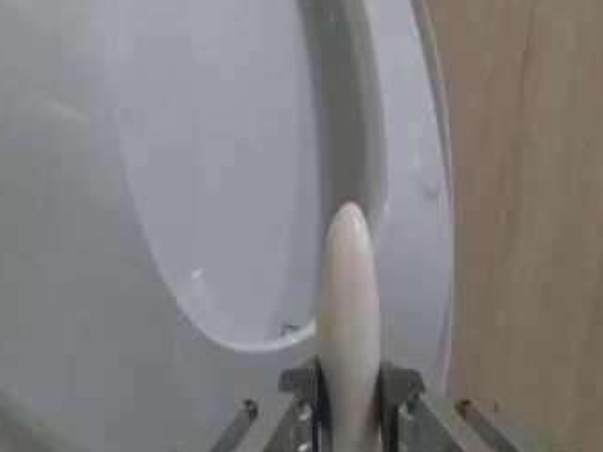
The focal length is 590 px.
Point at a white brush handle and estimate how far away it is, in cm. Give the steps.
Position in the image: (347, 295)
Opposite edges: (318, 329), (380, 329)
Span in the image = 380 - 318 = 62 px
Physical span ≈ 2.0 cm
Depth = focal length × physical span / span in the image = 590 × 2.0 / 62 = 19.0 cm
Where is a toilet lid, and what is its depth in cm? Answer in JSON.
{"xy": [174, 60], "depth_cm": 37.3}
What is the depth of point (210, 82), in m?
0.393
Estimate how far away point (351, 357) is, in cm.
18.3
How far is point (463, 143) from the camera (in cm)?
83.3
